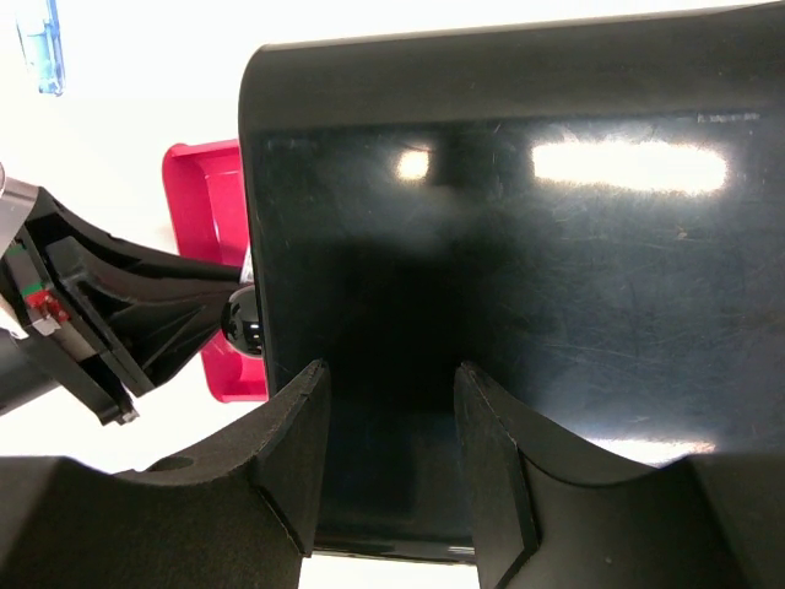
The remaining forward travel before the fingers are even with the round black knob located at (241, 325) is 3.2 cm.
